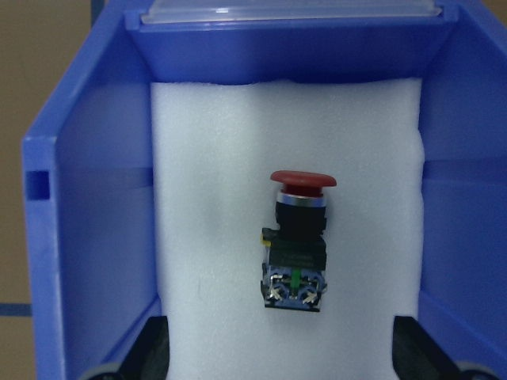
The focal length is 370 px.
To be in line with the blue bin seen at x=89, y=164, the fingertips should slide 82 millimeters to the left.
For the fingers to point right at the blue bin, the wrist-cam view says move up.
